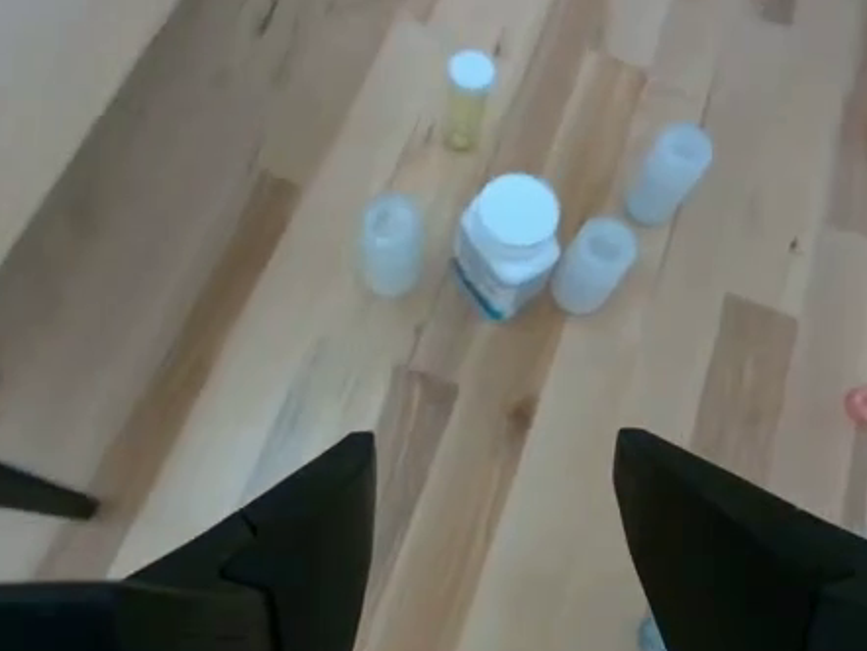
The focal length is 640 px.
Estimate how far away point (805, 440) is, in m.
0.361
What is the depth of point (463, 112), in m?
0.370
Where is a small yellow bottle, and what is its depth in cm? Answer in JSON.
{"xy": [473, 71], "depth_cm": 35.0}
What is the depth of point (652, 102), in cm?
43.1
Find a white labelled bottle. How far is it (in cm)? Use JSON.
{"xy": [677, 159], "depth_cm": 34.5}
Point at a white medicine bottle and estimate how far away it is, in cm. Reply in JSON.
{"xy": [507, 251], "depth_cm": 30.4}
